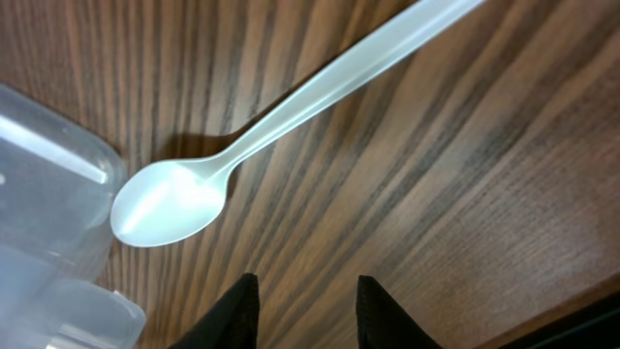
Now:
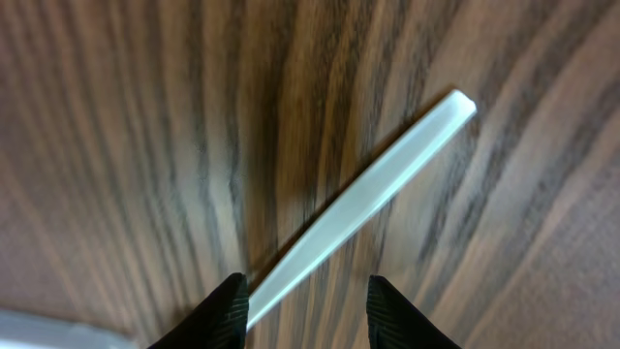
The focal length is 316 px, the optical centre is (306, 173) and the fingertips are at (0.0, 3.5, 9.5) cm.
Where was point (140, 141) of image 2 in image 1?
out of view
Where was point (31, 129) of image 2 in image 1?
out of view
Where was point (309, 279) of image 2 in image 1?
[291, 134]
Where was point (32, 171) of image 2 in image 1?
out of view
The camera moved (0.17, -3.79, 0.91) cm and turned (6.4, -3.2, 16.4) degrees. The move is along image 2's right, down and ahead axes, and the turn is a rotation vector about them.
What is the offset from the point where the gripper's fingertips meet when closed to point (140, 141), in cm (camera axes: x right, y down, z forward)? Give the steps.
Same point in image 1: out of view, so can't triangulate
Estimated depth ≈ 7.6 cm
Right of the camera = (x - centre x) * depth / focal length = (140 - 306) * 7.6 / 316 = -4.0 cm
Down from the camera = (y - centre y) * depth / focal length = (141 - 173) * 7.6 / 316 = -0.8 cm
Offset = (right, down, depth) - fingertips = (-4.0, -0.8, 7.6) - (0.0, 3.5, 9.5) = (-4.0, -4.3, -1.9) cm
Would the fingertips close on that exact spot? no
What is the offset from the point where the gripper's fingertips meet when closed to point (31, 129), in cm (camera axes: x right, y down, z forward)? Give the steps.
Same point in image 1: out of view, so can't triangulate
Estimated depth ≈ 7.6 cm
Right of the camera ≈ -6.8 cm
Down from the camera ≈ -1.1 cm
Offset = (right, down, depth) - fingertips = (-6.8, -1.1, 7.6) - (0.0, 3.5, 9.5) = (-6.8, -4.6, -1.9) cm
Would the fingertips close on that exact spot? no
